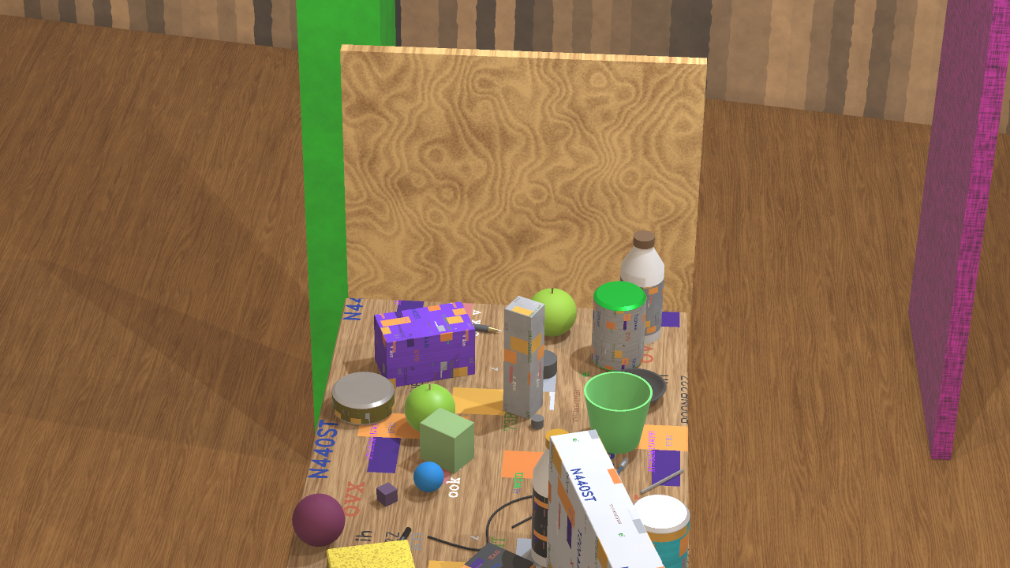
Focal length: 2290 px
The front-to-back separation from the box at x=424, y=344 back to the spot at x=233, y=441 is 1.42 m.
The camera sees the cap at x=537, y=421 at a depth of 3.10 m.
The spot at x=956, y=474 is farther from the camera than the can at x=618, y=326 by 1.34 m.
